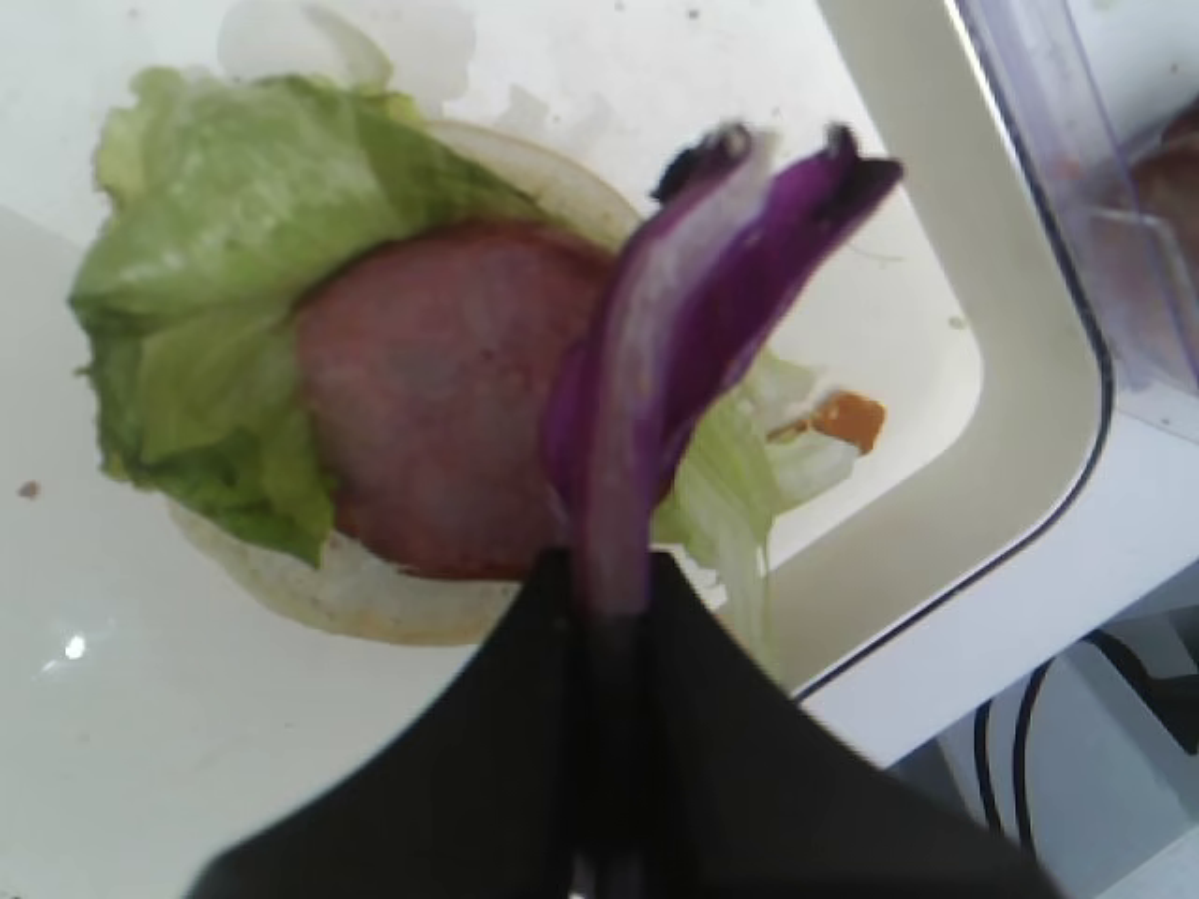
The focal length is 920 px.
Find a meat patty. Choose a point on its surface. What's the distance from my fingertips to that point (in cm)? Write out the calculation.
Where the fingertips would meet: at (608, 618), depth ≈ 12.1 cm
Meat patty: at (431, 347), depth ≈ 13.7 cm
Ahead = object depth - fingertip depth = 13.7 - 12.1 = 1.6 cm
Right of the fingertips ≈ -2.6 cm
Down from the fingertips ≈ -3.7 cm
Total distance = √(ahead² + right² + down²) = √(1.6² + (-2.6)² + (-3.7)²) = 4.8 cm
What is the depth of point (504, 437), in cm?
14.2
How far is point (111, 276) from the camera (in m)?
0.11
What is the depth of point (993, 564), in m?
0.18
